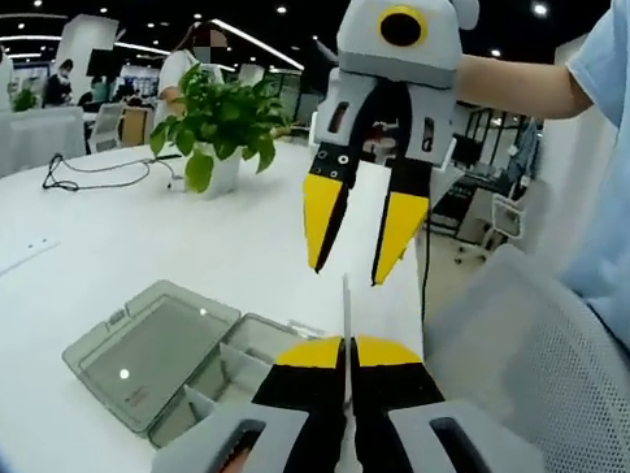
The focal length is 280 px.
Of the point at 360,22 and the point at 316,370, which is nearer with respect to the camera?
the point at 316,370

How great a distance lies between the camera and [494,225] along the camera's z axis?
222.3 cm

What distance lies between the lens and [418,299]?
0.403 metres

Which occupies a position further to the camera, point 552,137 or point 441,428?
point 552,137

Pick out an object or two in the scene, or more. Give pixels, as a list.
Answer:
- white mesh chair (547,387)
- divider (346,302)

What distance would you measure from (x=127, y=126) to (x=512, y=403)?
182.11 inches

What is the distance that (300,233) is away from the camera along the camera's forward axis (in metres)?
0.553

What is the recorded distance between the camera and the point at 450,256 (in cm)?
244.4

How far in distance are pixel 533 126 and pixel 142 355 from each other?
3320 mm

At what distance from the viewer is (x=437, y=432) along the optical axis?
51 mm

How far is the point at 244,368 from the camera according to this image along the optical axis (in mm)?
216

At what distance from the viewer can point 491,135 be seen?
4.213m

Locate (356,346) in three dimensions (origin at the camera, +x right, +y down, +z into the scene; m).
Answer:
(0.016, 0.044, 0.103)

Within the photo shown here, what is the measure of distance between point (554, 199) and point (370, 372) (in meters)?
2.509

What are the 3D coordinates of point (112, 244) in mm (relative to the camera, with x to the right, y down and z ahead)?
(-333, 21, 358)

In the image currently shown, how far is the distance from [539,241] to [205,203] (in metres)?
2.401

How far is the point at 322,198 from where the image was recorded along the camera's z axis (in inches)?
5.56

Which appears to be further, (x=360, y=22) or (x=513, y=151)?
(x=513, y=151)
